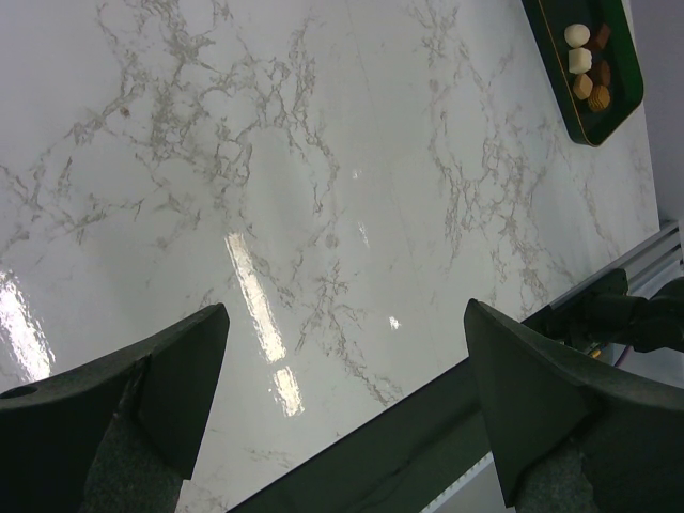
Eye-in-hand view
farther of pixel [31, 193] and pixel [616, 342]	pixel [616, 342]
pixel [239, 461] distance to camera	32.1 cm
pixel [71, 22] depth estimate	25.8 cm
